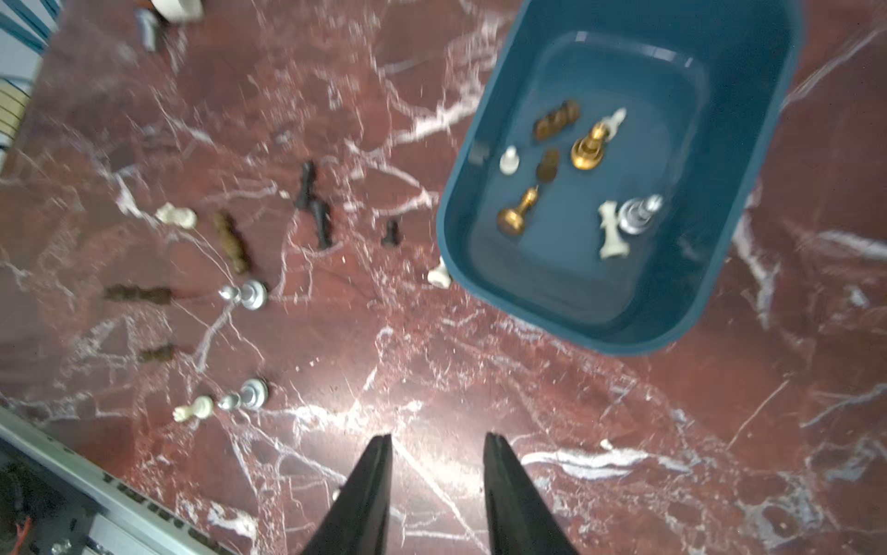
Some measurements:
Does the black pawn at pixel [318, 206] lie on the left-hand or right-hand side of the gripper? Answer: left
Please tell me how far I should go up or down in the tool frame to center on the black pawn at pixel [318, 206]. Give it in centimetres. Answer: 1 up
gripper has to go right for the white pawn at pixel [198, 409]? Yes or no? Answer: No
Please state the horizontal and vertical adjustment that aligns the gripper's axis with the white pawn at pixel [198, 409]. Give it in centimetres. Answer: 23 left / 15 down
